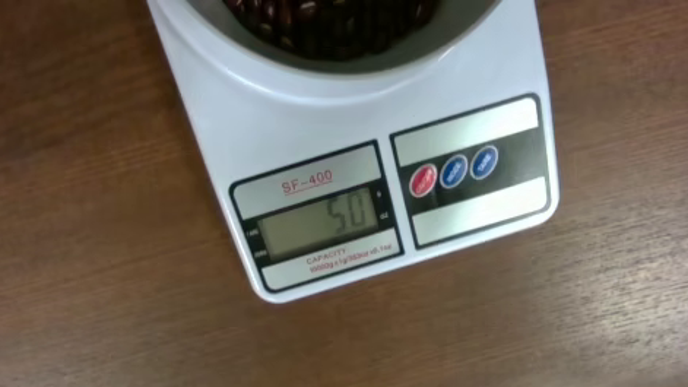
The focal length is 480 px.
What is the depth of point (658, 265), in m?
0.257
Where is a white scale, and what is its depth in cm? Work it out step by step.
Position in the image: (381, 168)
Endpoints: (204, 155), (542, 54)
Span in pixels = √((542 − 204)² + (155 − 54)²) = 353 px
True span ≈ 15.2 cm
Distance from the camera = focal length × true span / span in pixels = 480 × 15.2 / 353 = 20.7 cm
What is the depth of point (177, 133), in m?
0.220
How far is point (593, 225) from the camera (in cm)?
24.8
